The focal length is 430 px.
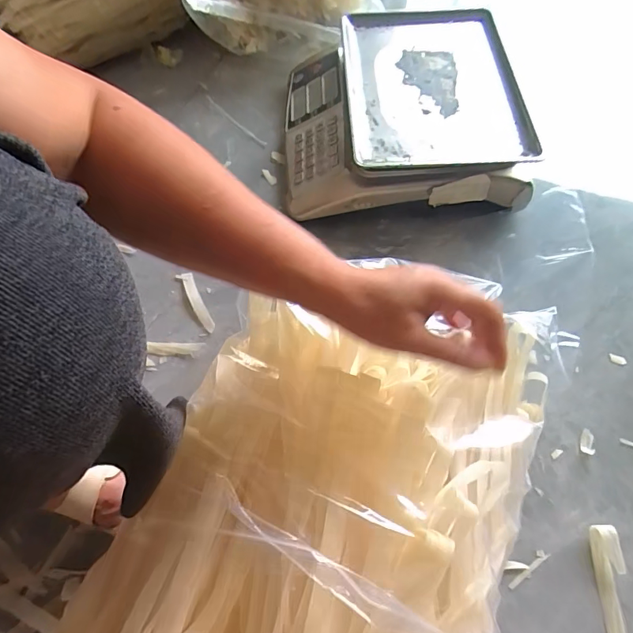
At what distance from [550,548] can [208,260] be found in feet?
1.467

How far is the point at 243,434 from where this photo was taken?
324mm

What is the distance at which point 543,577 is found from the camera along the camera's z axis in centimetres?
43.9

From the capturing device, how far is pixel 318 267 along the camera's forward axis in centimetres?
29.4

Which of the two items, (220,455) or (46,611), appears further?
(46,611)

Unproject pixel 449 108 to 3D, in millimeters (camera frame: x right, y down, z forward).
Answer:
(187, -291, 607)

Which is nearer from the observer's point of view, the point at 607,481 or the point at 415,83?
the point at 607,481

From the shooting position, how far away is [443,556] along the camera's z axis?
28.2 centimetres

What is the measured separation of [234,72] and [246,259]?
691 millimetres

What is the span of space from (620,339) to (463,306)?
0.387 metres

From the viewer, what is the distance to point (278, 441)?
31.5 centimetres

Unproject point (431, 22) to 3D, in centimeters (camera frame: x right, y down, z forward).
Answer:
(18.3, -46.9, 69.2)

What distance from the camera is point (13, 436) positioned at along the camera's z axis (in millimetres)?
132

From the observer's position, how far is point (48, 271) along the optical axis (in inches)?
5.39

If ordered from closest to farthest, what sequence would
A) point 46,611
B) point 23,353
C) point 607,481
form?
point 23,353 → point 46,611 → point 607,481

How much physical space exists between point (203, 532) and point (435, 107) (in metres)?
0.594

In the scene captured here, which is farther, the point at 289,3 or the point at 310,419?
the point at 289,3

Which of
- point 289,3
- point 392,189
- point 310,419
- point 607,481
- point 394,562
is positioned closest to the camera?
point 394,562

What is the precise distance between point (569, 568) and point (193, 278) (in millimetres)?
552

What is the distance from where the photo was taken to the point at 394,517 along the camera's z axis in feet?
0.948

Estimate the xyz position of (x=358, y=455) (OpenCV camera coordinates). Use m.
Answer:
(0.029, 0.097, 0.304)

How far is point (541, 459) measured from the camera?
48.6cm

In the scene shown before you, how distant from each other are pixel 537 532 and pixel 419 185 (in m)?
0.433
